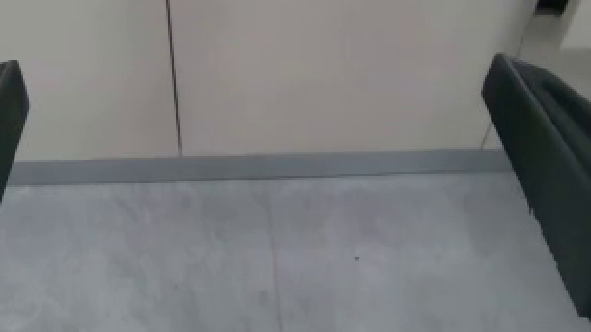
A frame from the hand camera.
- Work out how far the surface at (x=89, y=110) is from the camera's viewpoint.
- 30.2 in
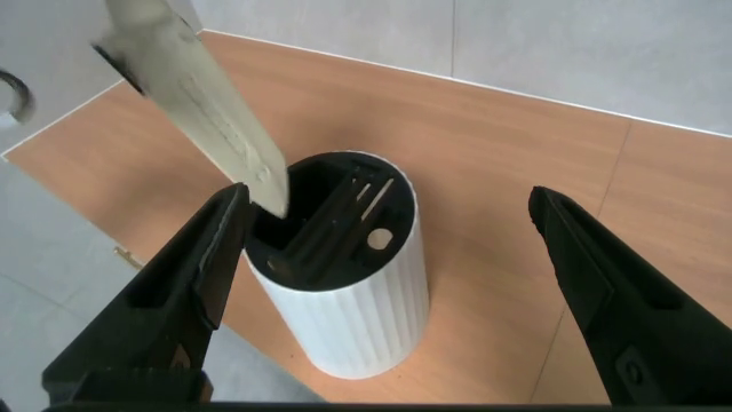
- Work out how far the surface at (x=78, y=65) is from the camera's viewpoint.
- 34.6 in
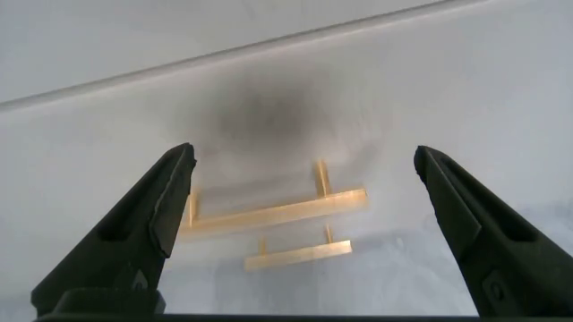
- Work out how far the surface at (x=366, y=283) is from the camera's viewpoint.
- 23.1 in
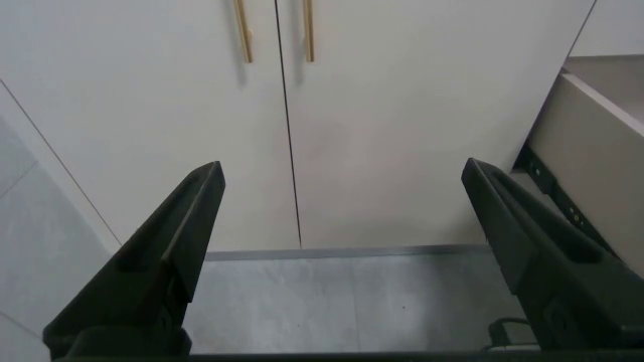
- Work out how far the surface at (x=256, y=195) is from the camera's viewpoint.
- 25.3 in
